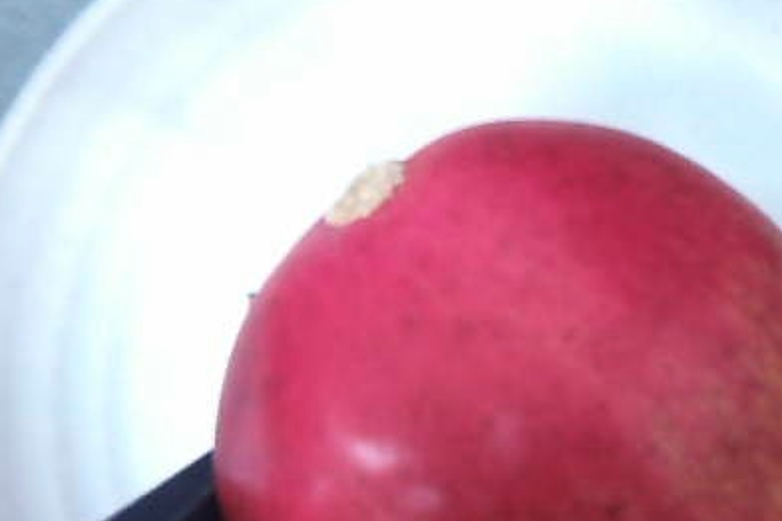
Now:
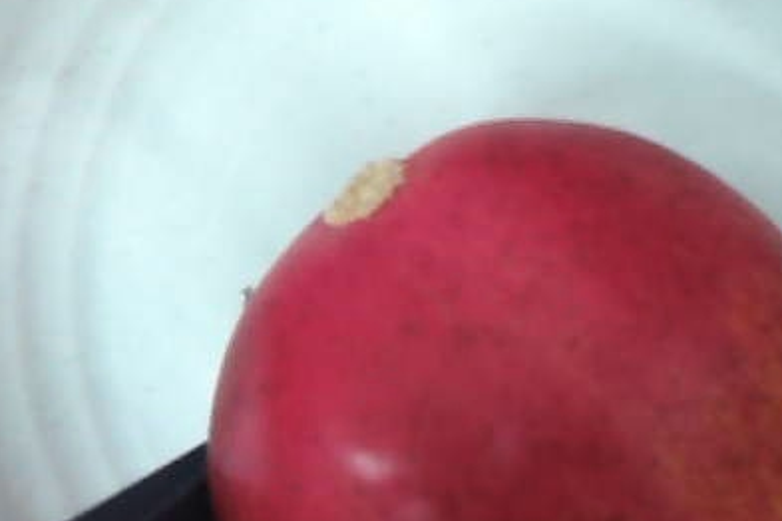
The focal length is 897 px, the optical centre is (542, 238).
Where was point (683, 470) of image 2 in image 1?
moved
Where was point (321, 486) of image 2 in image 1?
moved
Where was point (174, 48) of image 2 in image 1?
[205, 172]
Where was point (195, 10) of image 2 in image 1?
[225, 139]
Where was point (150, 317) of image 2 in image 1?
[176, 413]
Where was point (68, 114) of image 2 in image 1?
[110, 232]
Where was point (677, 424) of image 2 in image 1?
moved
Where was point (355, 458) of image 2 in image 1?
moved
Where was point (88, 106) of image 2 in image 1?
[128, 224]
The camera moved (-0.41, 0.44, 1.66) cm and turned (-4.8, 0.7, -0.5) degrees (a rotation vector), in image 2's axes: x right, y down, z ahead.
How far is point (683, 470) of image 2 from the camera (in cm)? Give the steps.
In image 1: it moved, so can't triangulate
Depth ≈ 7.8 cm
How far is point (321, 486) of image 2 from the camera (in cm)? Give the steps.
In image 1: it moved, so can't triangulate
Depth ≈ 8.0 cm
